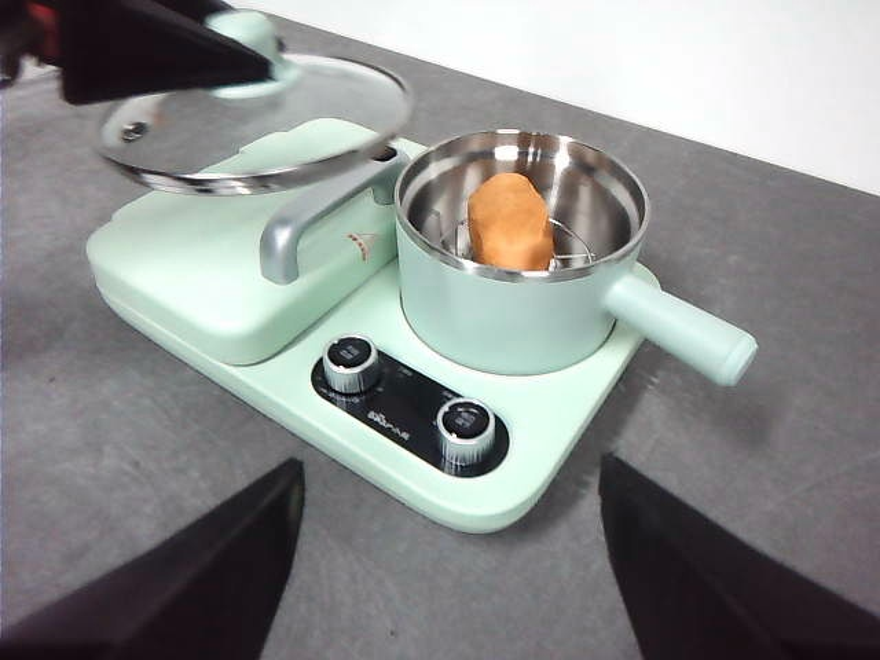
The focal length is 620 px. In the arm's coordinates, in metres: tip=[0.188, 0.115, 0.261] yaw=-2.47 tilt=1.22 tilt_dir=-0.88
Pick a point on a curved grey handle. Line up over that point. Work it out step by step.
Curved grey handle: at (279, 241)
Going straight down, the gripper lands: below the picture
Error right in the picture ≈ -0.110 m
Error up in the picture ≈ 0.249 m
Picture right, in the arm's axes = (cos(yaw), sin(yaw)) = (cos(-2.47), sin(-2.47)) = (-0.783, -0.622)
Picture up, in the arm's axes = (-sin(yaw), cos(yaw)) = (0.622, -0.783)
Move = error right × picture right + error up × picture up = -0.110 × (-0.783, -0.622) + 0.249 × (0.622, -0.783) = (0.241, -0.127) m
Goal = tip + move = (0.188, 0.115) + (0.241, -0.127) = (0.429, -0.012) m
Distance to move = √(0.241² + (-0.127)²) = 0.272 m
Lined up before moving (within 0.02 m)? 0.272 ≥ 0.02, so no
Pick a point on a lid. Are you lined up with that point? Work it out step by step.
Lid: at (135, 136)
Going straight down, the gripper lands: below the picture
Error right in the picture ≈ -0.196 m
Error up in the picture ≈ 0.289 m
Picture right, in the arm's axes = (cos(yaw), sin(yaw)) = (cos(-2.47), sin(-2.47)) = (-0.783, -0.622)
Picture up, in the arm's axes = (-sin(yaw), cos(yaw)) = (0.622, -0.783)
Move = error right × picture right + error up × picture up = -0.196 × (-0.783, -0.622) + 0.289 × (0.622, -0.783) = (0.333, -0.104) m
Goal = tip + move = (0.188, 0.115) + (0.333, -0.104) = (0.521, 0.011) m
Distance to move = √(0.333² + (-0.104)²) = 0.349 m
Lined up (within 0.02 m)? 0.349 ≥ 0.02, so no
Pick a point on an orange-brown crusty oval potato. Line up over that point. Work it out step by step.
Orange-brown crusty oval potato: at (509, 223)
Going straight down, the gripper lands: below the picture
Error right in the picture ≈ 0.031 m
Error up in the picture ≈ 0.246 m
Picture right, in the arm's axes = (cos(yaw), sin(yaw)) = (cos(-2.47), sin(-2.47)) = (-0.783, -0.622)
Picture up, in the arm's axes = (-sin(yaw), cos(yaw)) = (0.622, -0.783)
Move = error right × picture right + error up × picture up = 0.031 × (-0.783, -0.622) + 0.246 × (0.622, -0.783) = (0.129, -0.212) m
Goal = tip + move = (0.188, 0.115) + (0.129, -0.212) = (0.317, -0.097) m
Distance to move = √(0.129² + (-0.212)²) = 0.248 m
Lined up before moving (within 0.02 m)? 0.248 ≥ 0.02, so no
